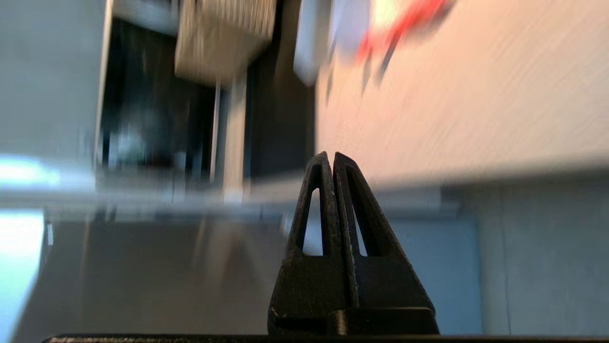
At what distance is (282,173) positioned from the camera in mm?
580

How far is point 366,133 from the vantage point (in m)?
0.403

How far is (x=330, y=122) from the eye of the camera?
46.8 centimetres

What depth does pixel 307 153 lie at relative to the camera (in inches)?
20.33

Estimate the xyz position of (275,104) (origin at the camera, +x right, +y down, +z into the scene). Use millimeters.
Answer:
(-63, -140, 625)

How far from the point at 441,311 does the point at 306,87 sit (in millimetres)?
781

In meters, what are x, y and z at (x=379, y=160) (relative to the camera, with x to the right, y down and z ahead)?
(0.091, -0.015, 0.380)

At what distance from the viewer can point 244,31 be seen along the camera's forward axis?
638 mm

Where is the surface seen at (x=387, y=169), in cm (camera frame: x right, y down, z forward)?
(9.8, -0.4, 36.8)

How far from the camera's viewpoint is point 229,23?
2.022ft

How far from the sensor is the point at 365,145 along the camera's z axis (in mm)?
402

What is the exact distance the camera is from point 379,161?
0.378m

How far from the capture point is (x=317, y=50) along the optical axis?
481mm
